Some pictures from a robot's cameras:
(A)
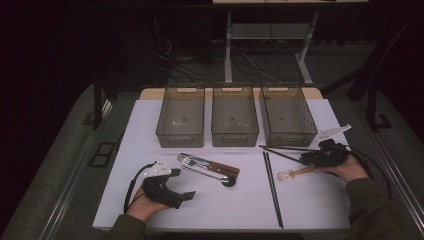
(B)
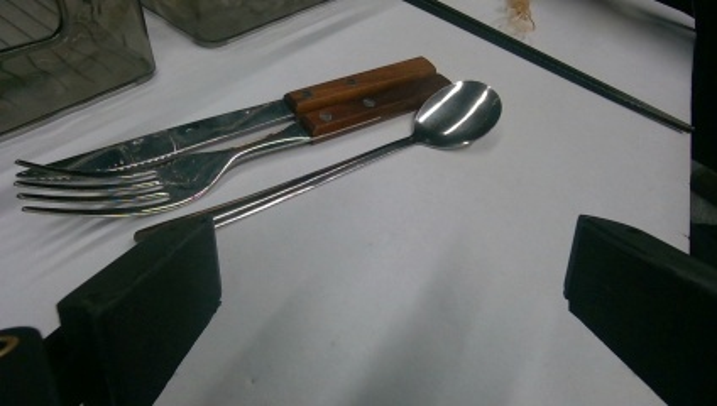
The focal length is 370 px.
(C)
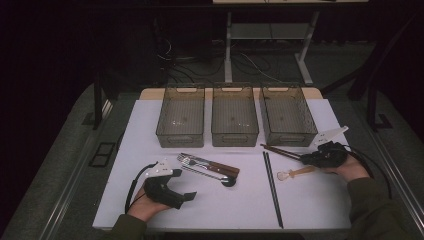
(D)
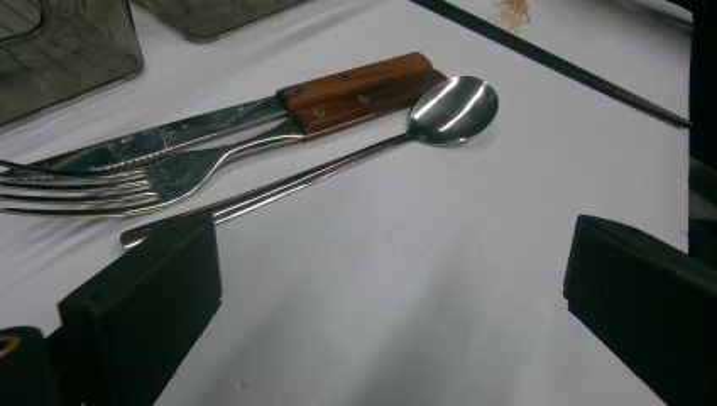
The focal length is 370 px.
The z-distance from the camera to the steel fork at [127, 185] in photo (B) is 14.0 centimeters.
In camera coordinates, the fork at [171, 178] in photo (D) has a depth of 14.3 centimeters.
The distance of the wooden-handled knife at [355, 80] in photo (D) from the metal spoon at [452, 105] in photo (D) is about 5.2 centimeters.
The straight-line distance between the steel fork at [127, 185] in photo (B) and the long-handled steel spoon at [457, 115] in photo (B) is 15.6 centimeters.
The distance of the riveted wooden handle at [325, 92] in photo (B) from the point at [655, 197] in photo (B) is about 19.3 centimeters.
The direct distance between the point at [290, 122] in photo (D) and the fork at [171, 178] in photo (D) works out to 5.7 centimeters.
